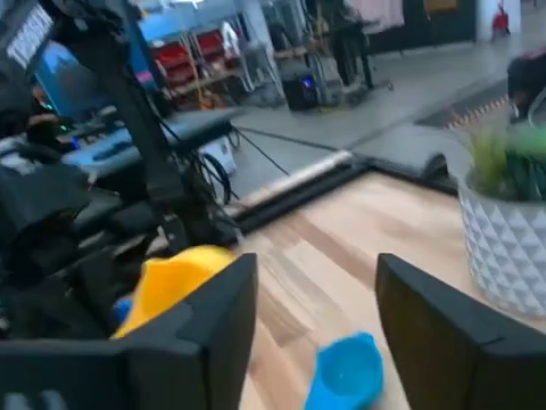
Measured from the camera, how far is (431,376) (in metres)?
0.072

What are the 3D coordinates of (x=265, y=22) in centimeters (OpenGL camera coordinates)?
(-10.1, 259.6, -523.4)

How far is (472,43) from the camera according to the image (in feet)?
17.294

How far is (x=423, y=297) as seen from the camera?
75mm

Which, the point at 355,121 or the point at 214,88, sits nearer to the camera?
the point at 355,121

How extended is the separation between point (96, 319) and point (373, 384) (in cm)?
22.9

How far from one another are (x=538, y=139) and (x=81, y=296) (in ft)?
1.275

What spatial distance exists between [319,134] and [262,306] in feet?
12.318

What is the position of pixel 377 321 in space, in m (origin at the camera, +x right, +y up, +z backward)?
(0.117, -0.131, -0.406)

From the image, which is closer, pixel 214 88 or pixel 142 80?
pixel 142 80

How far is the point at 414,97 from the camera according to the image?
4298 millimetres

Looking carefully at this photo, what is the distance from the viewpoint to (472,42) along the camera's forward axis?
522.8 centimetres

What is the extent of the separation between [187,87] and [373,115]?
9.544ft

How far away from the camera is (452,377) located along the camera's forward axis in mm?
65

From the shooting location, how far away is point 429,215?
560 millimetres

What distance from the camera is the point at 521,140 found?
313 millimetres

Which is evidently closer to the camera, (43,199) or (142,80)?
(43,199)
